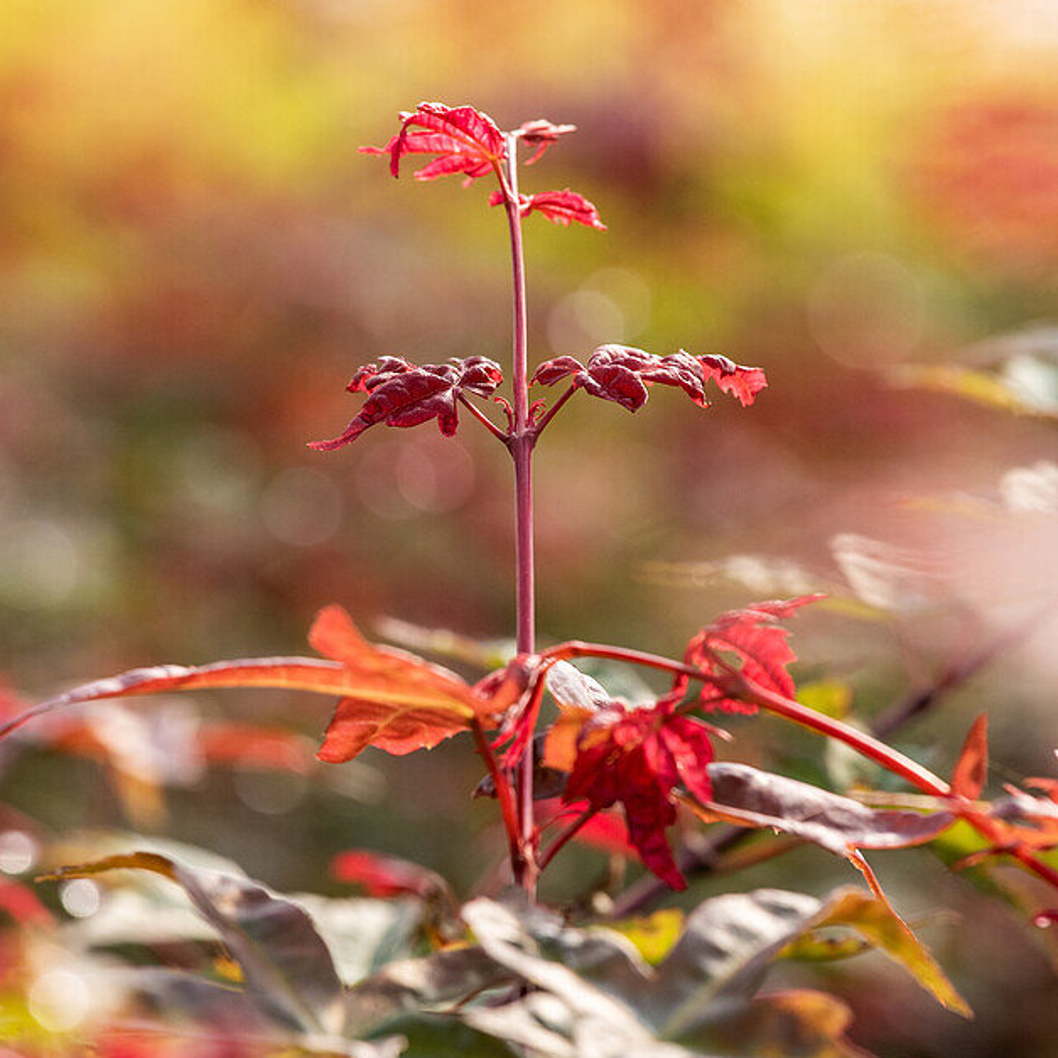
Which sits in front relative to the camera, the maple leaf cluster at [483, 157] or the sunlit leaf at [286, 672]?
The sunlit leaf.

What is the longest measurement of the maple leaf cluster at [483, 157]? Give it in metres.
About 0.035 metres.

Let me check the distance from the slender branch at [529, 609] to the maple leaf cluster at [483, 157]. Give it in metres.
About 0.071 metres.

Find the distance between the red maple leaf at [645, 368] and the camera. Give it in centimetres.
About 28.3 centimetres.

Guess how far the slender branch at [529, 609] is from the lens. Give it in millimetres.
About 288 millimetres.

